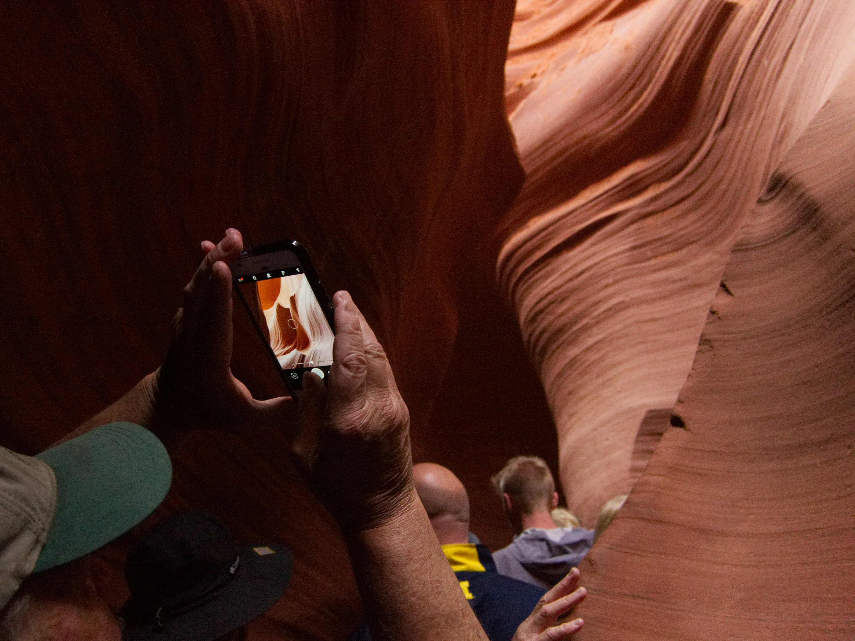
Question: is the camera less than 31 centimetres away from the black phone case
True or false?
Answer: false

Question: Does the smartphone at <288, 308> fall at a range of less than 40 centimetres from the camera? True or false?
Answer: false

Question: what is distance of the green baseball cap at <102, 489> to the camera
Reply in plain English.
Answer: It's 56.9 centimetres away.

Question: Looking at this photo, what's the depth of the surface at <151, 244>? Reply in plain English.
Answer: Its depth is about 104.0 centimetres.

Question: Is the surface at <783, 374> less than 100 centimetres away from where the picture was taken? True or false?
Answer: true

